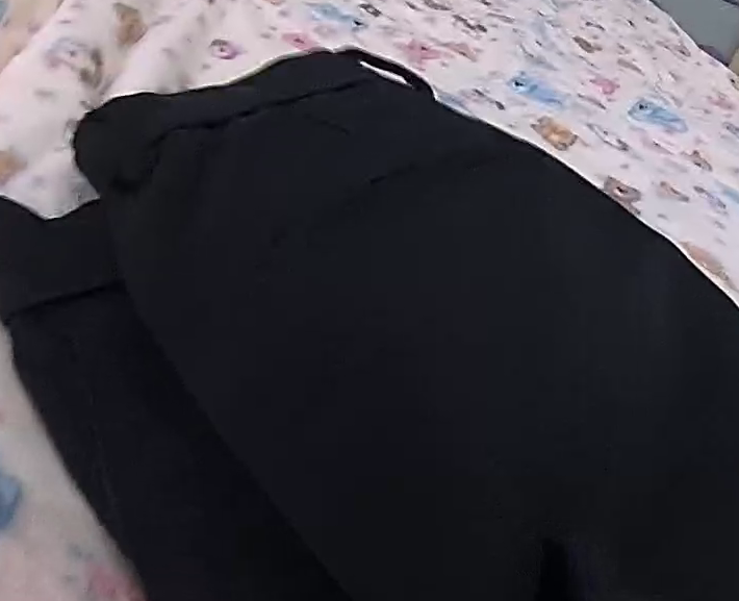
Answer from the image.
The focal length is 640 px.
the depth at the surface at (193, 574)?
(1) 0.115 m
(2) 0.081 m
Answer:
(1)
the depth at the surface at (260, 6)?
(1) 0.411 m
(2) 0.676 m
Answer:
(1)
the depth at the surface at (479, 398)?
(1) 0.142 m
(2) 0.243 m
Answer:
(1)
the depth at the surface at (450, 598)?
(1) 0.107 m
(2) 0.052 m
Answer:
(1)
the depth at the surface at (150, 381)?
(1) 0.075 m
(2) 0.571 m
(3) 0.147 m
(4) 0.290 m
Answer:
(3)
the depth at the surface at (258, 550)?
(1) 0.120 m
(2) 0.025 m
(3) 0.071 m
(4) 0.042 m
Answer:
(1)
